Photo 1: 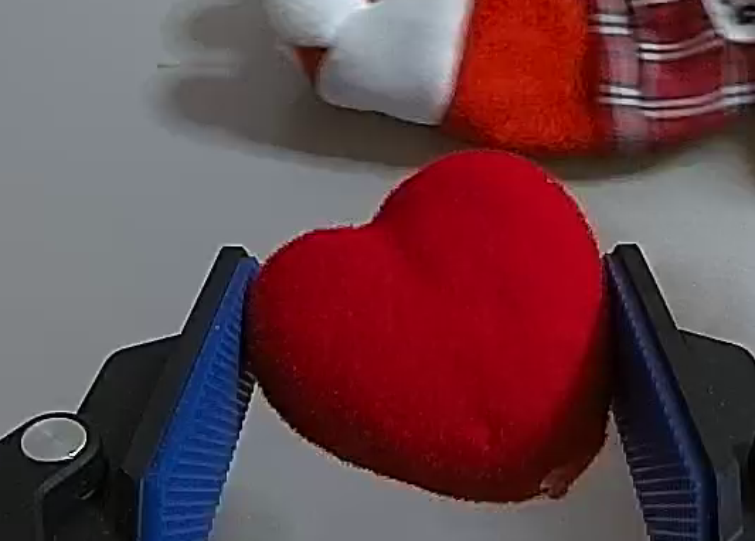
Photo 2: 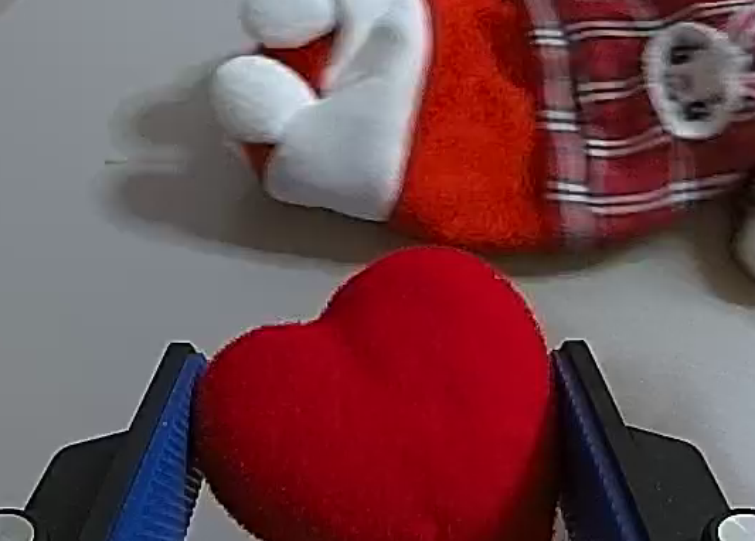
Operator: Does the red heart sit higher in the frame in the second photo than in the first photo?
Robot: no
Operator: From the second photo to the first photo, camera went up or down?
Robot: down
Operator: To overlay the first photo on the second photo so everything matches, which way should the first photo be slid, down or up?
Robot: down
